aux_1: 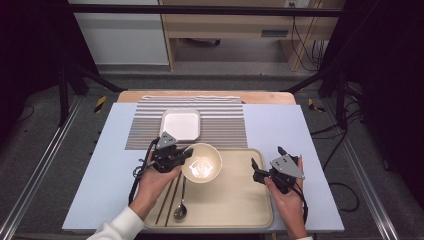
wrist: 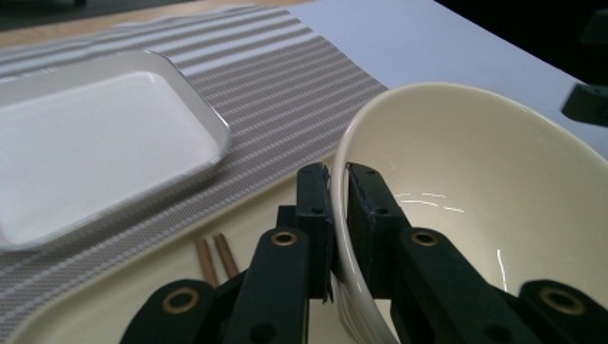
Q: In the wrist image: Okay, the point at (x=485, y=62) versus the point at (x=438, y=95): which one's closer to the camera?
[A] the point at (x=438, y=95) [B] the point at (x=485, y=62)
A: A
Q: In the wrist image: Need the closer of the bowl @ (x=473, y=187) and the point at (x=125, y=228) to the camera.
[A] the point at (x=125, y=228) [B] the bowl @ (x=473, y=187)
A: B
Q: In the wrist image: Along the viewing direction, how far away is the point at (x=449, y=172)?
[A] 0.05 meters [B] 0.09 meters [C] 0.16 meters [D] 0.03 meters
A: C
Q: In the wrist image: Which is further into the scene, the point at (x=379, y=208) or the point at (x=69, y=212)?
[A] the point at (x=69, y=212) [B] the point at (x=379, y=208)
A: A
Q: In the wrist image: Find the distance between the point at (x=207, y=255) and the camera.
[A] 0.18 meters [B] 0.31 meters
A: A
